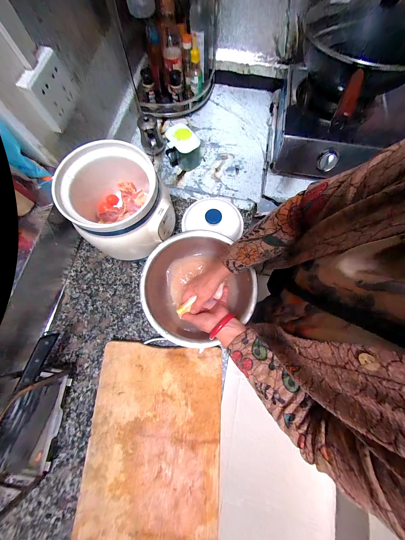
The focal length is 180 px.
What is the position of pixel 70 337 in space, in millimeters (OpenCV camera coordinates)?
(-351, 179, 486)

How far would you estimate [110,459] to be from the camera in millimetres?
405

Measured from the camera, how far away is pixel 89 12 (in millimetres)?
483

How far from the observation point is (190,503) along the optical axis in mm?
397

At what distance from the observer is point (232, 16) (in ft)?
1.97

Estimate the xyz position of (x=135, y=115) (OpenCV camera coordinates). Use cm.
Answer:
(-23.8, -54.3, 64.5)

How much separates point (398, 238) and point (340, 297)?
83mm

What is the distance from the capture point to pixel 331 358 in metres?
0.20

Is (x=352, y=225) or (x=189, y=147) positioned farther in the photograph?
(x=189, y=147)

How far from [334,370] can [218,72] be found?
1.03m

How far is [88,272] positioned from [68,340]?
0.19 meters

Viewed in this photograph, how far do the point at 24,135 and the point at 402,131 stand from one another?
49.29 inches

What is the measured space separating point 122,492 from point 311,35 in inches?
45.88

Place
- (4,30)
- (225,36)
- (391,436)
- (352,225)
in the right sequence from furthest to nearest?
(225,36) → (4,30) → (352,225) → (391,436)

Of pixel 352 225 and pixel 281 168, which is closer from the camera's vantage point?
pixel 352 225

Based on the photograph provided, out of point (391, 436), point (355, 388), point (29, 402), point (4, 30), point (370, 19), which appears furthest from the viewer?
point (370, 19)

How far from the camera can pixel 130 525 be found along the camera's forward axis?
36.7cm

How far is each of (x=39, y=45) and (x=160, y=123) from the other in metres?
0.41

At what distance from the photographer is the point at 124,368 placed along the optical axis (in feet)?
1.47

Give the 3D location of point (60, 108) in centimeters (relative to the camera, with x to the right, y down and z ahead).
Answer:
(-30.0, -34.4, 38.8)

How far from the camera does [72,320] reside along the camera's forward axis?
19.49 inches

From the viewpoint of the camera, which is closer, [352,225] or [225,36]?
[352,225]

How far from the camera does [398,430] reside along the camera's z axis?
0.14m
